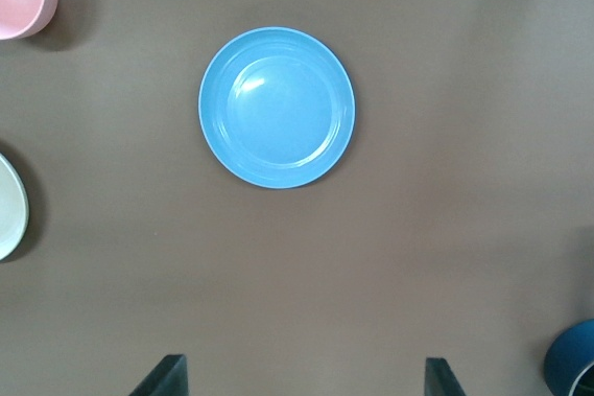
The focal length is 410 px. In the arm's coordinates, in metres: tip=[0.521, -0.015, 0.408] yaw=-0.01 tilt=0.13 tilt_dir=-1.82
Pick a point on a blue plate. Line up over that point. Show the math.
Blue plate: pixel (277, 98)
Where the gripper would land: (334, 192)
Error right in the image ≈ -0.073 m
Error up in the image ≈ 0.124 m
Image right, in the arm's axes = (cos(yaw), sin(yaw)) = (cos(-0.01), sin(-0.01)) = (1.000, -0.010)
Image up, in the arm's axes = (-sin(yaw), cos(yaw)) = (0.010, 1.000)
Move = error right * image right + error up * image up = -0.073 * (1.000, -0.010) + 0.124 * (0.010, 1.000) = (-0.072, 0.125) m
New position = tip + move = (0.521, -0.015) + (-0.072, 0.125) = (0.449, 0.110) m
Length of the move = sqrt((-0.072)^2 + 0.125^2) = 0.144 m
Already lined up (within 0.02 m)? 0.144 >= 0.02, so no
